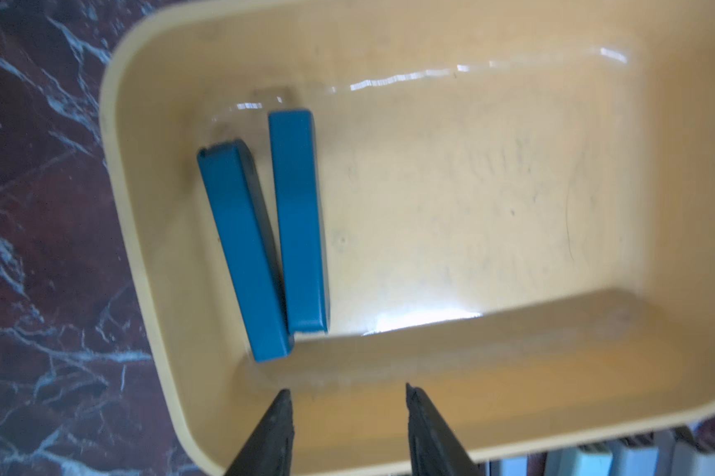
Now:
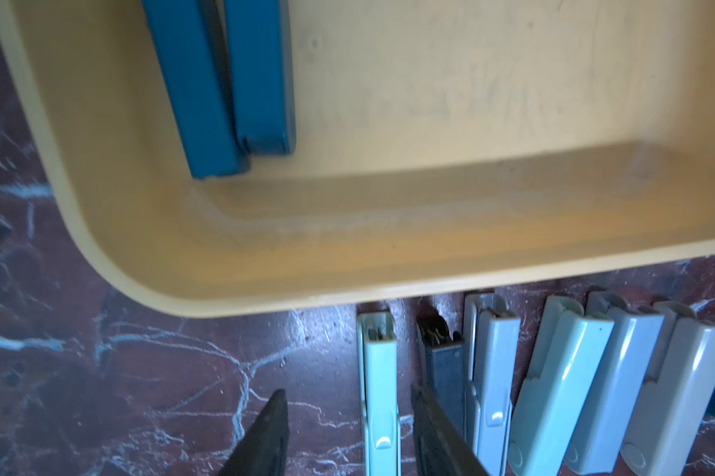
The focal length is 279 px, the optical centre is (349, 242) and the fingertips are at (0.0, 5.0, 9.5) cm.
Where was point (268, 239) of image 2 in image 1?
[308, 389]
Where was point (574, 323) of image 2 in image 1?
[575, 457]
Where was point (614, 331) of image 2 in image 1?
[613, 466]
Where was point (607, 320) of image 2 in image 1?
[607, 452]
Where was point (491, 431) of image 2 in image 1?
out of view
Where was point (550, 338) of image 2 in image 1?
out of view
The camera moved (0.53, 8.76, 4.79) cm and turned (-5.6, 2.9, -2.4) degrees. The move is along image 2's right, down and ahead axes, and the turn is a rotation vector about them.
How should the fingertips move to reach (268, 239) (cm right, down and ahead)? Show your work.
Same point in image 1: (308, 389)
Lens distortion: small, but non-square pixels can throw off triangulation
Depth ≈ 18.1 cm
Right of the camera = (x − centre x) × depth / focal length = (268 − 349) × 18.1 / 279 = -5.3 cm
Down from the camera = (y − centre y) × depth / focal length = (239 − 242) × 18.1 / 279 = -0.2 cm
Offset = (right, down, depth) − fingertips = (-5.3, -0.2, 18.1) − (0.0, 5.0, 9.5) = (-5.3, -5.2, 8.6) cm
Is that point where the fingertips would close? no
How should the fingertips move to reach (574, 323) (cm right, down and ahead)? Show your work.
Same point in image 1: (575, 457)
Lens distortion: small, but non-square pixels can throw off triangulation
Depth ≈ 18.7 cm
Right of the camera ≈ 15.1 cm
Down from the camera ≈ 5.1 cm
Offset = (right, down, depth) − fingertips = (15.1, 5.1, 18.7) − (0.0, 5.0, 9.5) = (15.1, 0.1, 9.2) cm
Is that point where the fingertips would close? no
